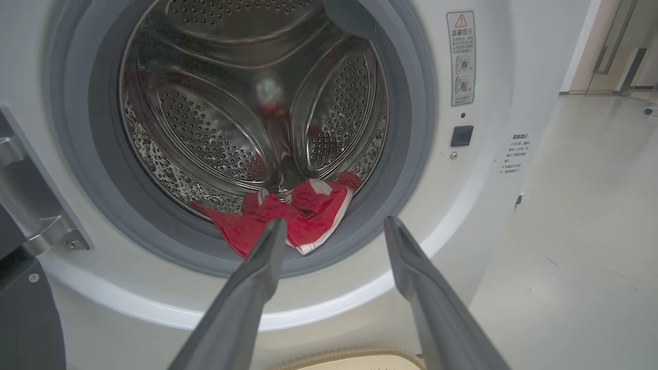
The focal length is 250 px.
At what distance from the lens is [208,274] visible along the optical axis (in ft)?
0.90

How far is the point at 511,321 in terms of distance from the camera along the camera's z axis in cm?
54.7

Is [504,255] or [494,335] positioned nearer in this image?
[494,335]

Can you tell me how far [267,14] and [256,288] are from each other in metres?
0.47

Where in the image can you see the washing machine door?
[22,308]

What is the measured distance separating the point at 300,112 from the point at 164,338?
0.43m

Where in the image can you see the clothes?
(292, 216)

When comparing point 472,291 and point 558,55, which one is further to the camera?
point 472,291

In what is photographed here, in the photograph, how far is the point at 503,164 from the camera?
0.854 ft

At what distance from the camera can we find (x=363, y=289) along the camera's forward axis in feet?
1.10

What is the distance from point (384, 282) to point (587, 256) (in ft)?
2.62

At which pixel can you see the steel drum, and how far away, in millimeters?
(216,117), 487 millimeters

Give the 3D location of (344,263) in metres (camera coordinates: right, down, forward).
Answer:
(0.019, 0.100, 0.314)

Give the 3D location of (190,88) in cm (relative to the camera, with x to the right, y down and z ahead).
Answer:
(-25.6, -17.8, 45.4)

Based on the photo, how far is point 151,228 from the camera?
0.23 m

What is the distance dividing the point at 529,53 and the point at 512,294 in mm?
628

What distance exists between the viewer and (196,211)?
0.32m

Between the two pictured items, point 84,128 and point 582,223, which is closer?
point 84,128

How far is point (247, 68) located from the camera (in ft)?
1.48

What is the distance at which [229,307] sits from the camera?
0.219ft
